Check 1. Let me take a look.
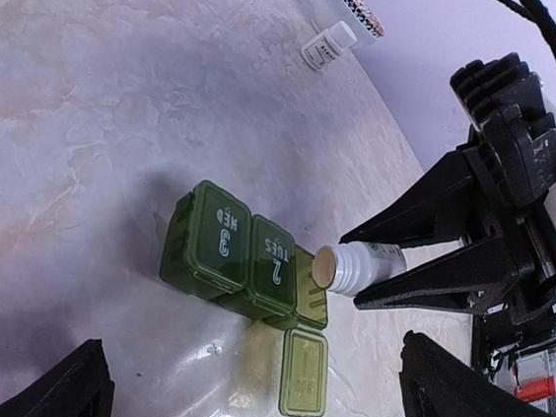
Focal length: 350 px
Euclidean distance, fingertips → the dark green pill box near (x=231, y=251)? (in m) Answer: 0.047 m
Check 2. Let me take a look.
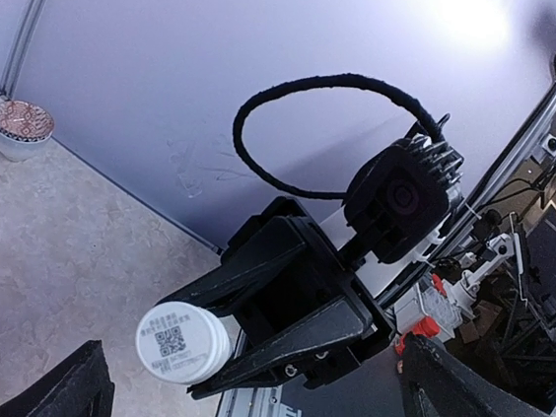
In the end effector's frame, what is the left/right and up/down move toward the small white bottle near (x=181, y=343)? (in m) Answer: left 0.022 m, up 0.004 m
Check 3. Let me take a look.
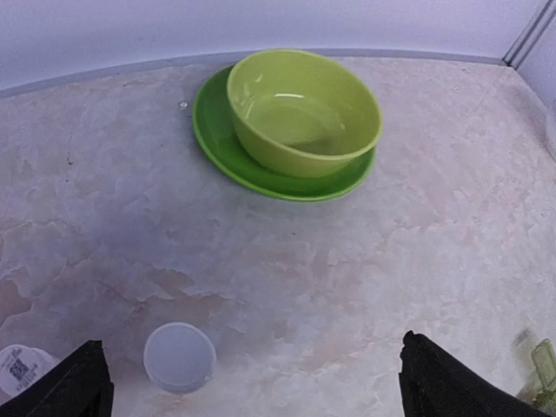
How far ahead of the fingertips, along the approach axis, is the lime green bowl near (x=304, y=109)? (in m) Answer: 0.217 m
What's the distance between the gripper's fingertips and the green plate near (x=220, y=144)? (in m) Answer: 0.178 m
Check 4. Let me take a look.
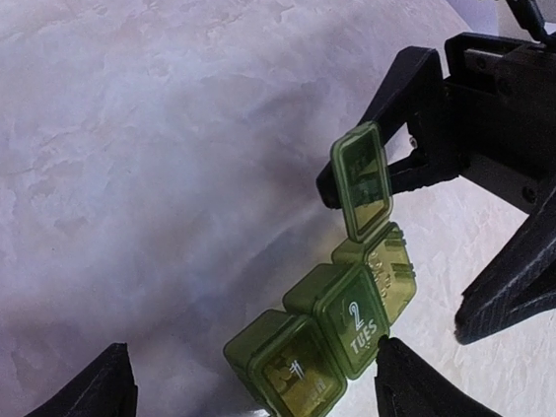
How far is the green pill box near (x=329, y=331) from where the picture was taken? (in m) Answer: 0.107 m
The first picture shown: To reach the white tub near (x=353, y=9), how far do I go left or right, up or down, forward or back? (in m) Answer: right 0.137 m, up 0.121 m, forward 0.405 m
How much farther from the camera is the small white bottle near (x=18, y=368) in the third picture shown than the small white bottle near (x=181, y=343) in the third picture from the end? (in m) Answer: 0.021 m
